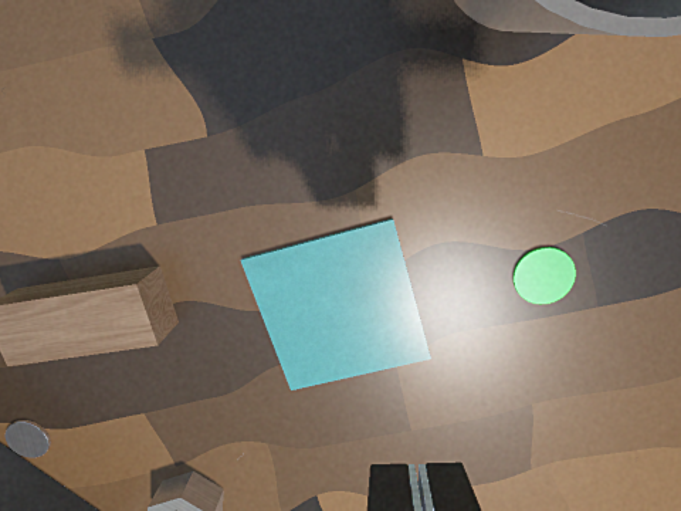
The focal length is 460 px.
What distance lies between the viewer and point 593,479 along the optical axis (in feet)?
0.730

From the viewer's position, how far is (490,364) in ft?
0.677

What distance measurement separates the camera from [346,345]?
20.6cm

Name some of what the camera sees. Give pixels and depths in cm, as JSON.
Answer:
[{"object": "tile", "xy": [338, 305], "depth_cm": 20.0}, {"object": "block", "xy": [82, 317], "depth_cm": 19.0}, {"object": "coin", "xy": [544, 276], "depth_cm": 18.9}]

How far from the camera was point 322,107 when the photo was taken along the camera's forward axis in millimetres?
176

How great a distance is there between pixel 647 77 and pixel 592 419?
150 millimetres

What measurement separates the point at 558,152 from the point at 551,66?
0.104 feet

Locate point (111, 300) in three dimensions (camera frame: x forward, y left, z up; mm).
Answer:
(187, 91, -18)

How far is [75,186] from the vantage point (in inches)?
7.65

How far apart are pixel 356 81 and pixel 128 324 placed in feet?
0.433

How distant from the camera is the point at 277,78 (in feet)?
0.572

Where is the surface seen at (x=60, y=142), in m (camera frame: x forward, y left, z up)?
(0.189, 0.112, 0.045)

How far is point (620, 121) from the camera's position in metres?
0.169

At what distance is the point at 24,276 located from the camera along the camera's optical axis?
21.0 cm

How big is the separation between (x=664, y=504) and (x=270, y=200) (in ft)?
0.799
